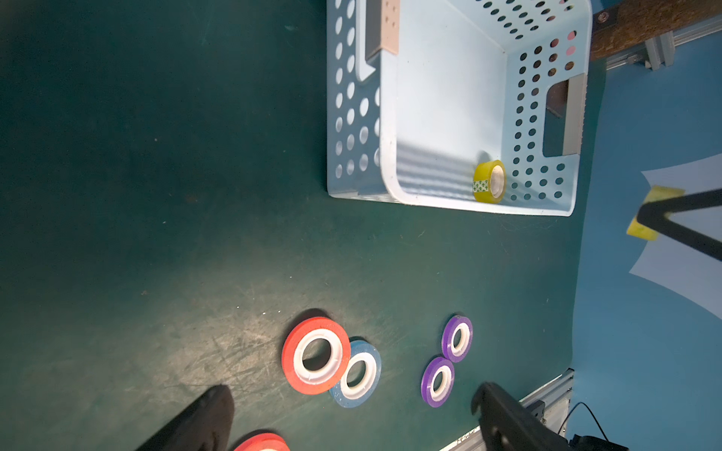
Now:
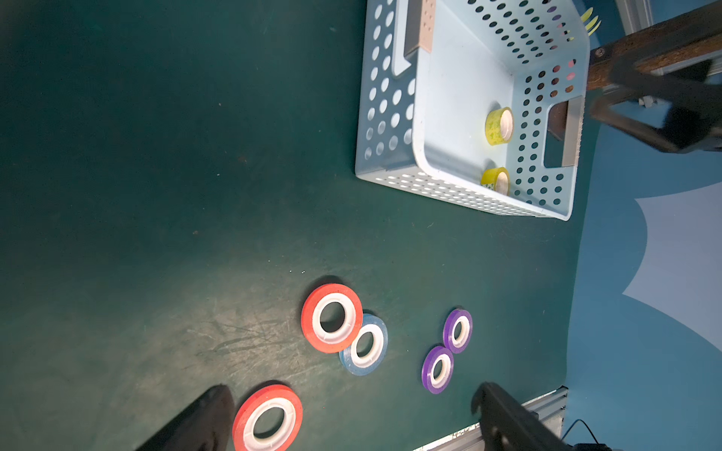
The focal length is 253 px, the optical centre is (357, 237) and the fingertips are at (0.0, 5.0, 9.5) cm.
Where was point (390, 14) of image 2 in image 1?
[351, 4]
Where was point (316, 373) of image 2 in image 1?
[304, 413]
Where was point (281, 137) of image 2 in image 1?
[237, 165]
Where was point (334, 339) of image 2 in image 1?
[320, 378]
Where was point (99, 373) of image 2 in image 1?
out of view
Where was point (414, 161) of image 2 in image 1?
[385, 189]
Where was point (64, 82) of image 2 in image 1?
out of view
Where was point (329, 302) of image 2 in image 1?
[312, 339]
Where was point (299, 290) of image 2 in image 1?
[276, 331]
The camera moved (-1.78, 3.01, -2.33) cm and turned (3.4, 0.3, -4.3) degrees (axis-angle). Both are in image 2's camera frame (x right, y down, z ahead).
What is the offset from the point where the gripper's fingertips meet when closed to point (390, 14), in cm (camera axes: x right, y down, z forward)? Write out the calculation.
Same point in image 1: (351, 4)
Lens distortion: small
Corrected for the turn = (351, 4) rotated by (-3.4, -0.3, 4.3) degrees = (366, 30)
Parallax in x = 366 - 390 = -24 px
Pixels from centre = 366 - 357 = 9 px
Depth = (focal length * move right - pixels from centre * move ahead) / parallax = (253 * (-1.78) - 9 * (-2.33)) / (-24) = (-450.34 - (-20.97)) / (-24) = -429.37 / (-24) = 17.9 cm
Right of the camera ~ 2.4 cm
Down from the camera ~ -14.8 cm
From the fingertips = (right, down, depth) - fingertips = (2.4, -14.8, 17.9) - (0.0, 5.0, 9.5) = (2.4, -19.8, 8.4) cm
Between the fingers? no
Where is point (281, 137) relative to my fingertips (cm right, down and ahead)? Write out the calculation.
Same point in image 1: (237, 165)
Lens distortion: small
Corrected for the turn = (237, 165) rotated by (-3.4, -0.3, 4.3) degrees = (242, 172)
Parallax in x = 242 - 281 = -39 px
Pixels from centre = 242 - 357 = -115 px
Depth = (focal length * move right - pixels from centre * move ahead) / parallax = (253 * (-1.78) - (-115) * (-2.33)) / (-39) = (-450.34 - 267.95) / (-39) = -718.29 / (-39) = 18.4 cm
Right of the camera ~ -5.5 cm
Down from the camera ~ -6.8 cm
From the fingertips = (right, down, depth) - fingertips = (-5.5, -6.8, 18.4) - (0.0, 5.0, 9.5) = (-5.5, -11.8, 8.9) cm
Between the fingers? no
